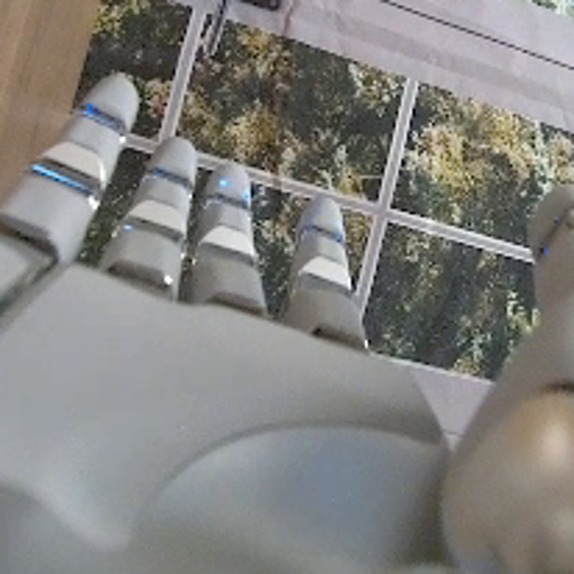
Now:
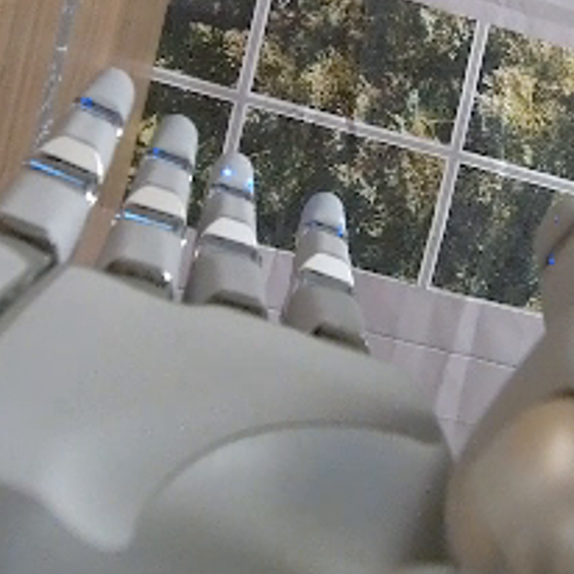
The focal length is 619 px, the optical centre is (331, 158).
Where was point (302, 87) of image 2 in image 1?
[226, 140]
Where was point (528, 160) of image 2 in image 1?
[455, 218]
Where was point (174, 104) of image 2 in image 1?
hidden
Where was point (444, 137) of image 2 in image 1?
[372, 194]
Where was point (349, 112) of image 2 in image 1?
[274, 167]
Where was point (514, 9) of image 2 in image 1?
[443, 67]
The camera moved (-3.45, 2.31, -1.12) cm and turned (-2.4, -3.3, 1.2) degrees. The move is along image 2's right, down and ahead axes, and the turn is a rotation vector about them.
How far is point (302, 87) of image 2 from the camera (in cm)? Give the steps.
Same point in image 1: (226, 140)
Lens distortion: small
Corrected for the turn = (226, 140) rotated by (2.4, 3.3, -1.2) degrees = (262, 116)
Disparity in x = 262 - 302 = -40 px
Pixels from centre = 262 - 331 = -69 px
Depth = (focal length × move right - pixels from centre × move ahead) / disparity = (619 × (-3.45) - (-69) × (-1.12)) / (-40) = (-2135.55 - 77.28) / (-40) = -2212.83 / (-40) = 55.3 cm
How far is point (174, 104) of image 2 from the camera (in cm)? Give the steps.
Same point in image 1: hidden, so can't triangulate
Depth ≈ 53.8 cm
